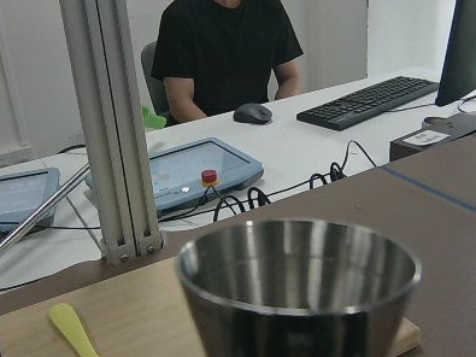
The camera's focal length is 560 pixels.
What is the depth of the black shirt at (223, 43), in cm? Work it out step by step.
Physical size: about 40.2 cm
Edges: (169, 6), (269, 75)
Size in pixels = sqrt((269 - 169)^2 + (75 - 6)^2) = 121 px
Depth = focal length * physical size / size in pixels = 560 * 40.2 / 121 = 186.0 cm
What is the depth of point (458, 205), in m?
0.734
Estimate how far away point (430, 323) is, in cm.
52.4
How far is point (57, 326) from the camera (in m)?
0.523
